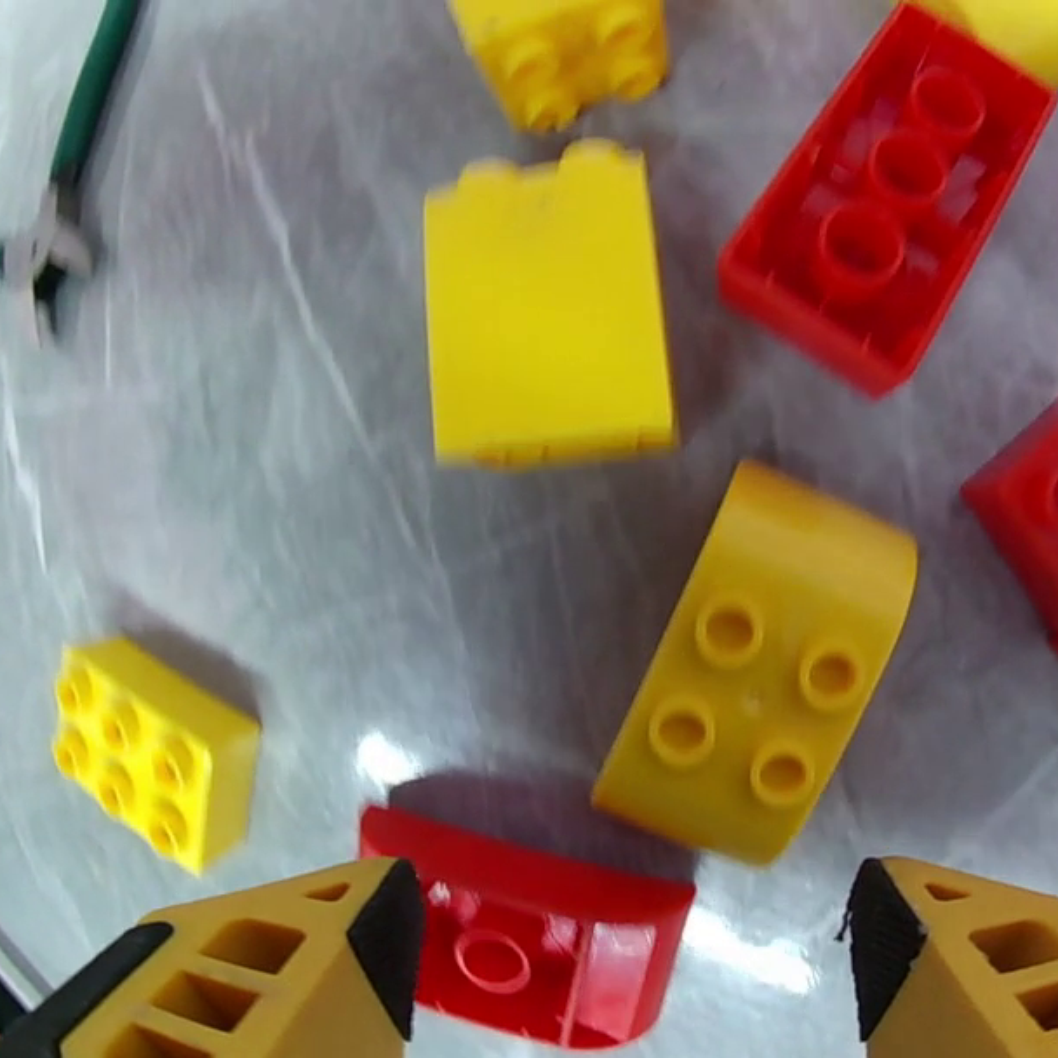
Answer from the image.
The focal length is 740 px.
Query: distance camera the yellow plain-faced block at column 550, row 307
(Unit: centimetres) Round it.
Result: 9 cm
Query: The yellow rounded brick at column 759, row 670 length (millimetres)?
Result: 58 mm
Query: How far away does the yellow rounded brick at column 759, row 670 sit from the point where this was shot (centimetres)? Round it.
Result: 10 cm
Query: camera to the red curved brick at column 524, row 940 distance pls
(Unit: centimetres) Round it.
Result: 11 cm
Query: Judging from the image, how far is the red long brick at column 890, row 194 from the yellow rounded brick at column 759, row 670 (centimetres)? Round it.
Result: 7 cm
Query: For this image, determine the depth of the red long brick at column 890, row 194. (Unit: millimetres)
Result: 94 mm
